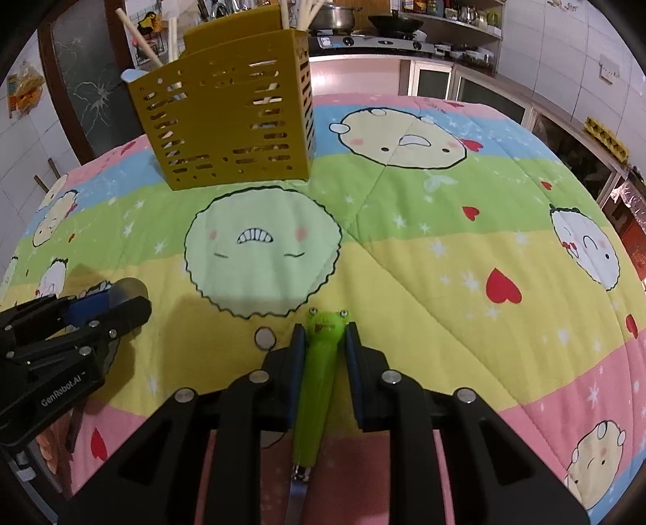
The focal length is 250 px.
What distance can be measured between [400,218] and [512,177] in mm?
151

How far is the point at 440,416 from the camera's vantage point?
6.3cm

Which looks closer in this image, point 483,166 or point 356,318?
point 356,318

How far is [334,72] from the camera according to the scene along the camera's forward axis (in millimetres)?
884

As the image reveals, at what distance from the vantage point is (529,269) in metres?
0.129

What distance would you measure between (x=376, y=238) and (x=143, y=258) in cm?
18.3

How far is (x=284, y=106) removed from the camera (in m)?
0.156

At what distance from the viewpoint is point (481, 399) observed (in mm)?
61

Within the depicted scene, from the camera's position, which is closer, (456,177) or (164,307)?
(164,307)

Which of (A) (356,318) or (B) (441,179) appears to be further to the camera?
(B) (441,179)

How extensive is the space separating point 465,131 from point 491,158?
0.222 ft

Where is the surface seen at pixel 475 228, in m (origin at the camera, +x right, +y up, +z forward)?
(0.108, 0.026, 0.153)

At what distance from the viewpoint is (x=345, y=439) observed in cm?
9.3

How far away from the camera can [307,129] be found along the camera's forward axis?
18.6 cm

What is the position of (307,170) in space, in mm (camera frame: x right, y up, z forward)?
(-14, 81, 202)

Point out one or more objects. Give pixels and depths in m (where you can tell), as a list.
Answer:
- wok (396,22)
- gas stove (365,42)
- green frog-handled utensil (318,363): 0.108 m
- lidded pot (332,14)
- yellow utensil holder (226,117): 0.161 m

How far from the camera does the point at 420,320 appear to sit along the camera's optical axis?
125 millimetres

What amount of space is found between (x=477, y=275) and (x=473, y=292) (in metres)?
0.014
